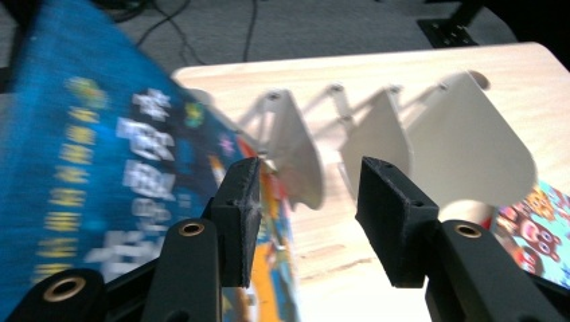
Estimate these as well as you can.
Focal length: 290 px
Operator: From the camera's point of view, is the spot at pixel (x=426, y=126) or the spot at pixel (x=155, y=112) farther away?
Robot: the spot at pixel (x=426, y=126)
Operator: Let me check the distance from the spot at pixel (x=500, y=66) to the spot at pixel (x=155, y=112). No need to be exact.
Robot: 0.69 m
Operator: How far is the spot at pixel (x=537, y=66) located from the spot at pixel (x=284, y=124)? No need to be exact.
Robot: 0.64 m
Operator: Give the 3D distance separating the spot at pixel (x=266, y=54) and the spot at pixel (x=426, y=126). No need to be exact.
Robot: 1.17 m
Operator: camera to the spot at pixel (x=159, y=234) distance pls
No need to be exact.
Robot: 0.14 m
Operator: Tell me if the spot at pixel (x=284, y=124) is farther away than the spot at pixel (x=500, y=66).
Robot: no
